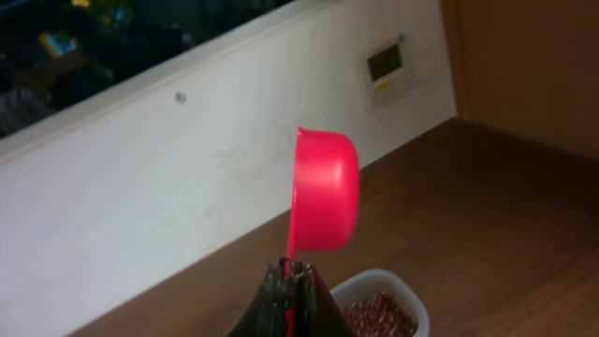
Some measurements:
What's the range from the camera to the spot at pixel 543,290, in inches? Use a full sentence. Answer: In camera coordinates, the spot at pixel 543,290 has a depth of 15.3 inches.
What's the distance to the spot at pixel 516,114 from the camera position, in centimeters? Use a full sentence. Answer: Along the camera's viewing axis, the spot at pixel 516,114 is 62.8 centimeters out.
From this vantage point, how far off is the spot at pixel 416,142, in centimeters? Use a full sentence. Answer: The spot at pixel 416,142 is at a depth of 75.8 centimeters.
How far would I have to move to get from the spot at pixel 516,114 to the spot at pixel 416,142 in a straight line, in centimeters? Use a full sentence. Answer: The estimated distance from the spot at pixel 416,142 to the spot at pixel 516,114 is 21.1 centimeters.
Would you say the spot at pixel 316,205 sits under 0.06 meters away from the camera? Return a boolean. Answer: false
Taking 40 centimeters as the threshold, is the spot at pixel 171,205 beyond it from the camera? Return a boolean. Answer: true
